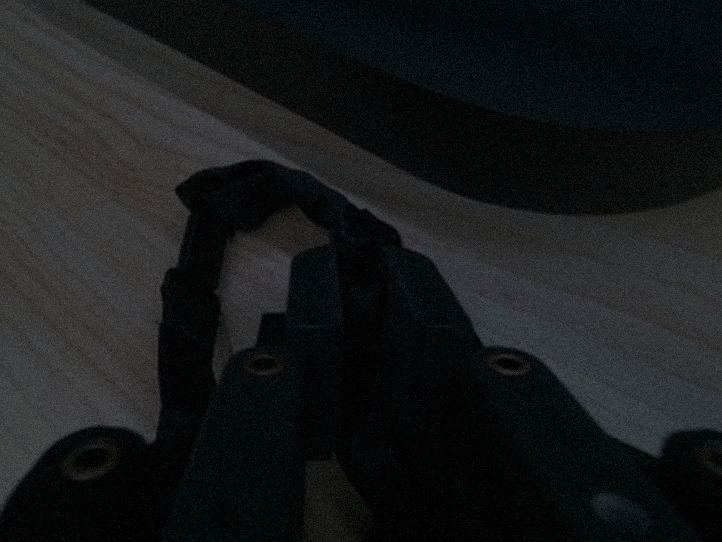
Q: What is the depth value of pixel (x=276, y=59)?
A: 127 mm
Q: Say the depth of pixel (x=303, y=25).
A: 159 mm
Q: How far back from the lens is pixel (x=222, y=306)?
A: 116 mm
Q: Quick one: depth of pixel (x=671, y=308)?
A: 116 mm
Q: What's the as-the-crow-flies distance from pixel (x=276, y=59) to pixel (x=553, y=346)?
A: 98 mm
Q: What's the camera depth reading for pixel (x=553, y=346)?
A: 112 mm
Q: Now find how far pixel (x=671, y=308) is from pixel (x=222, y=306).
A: 103 mm
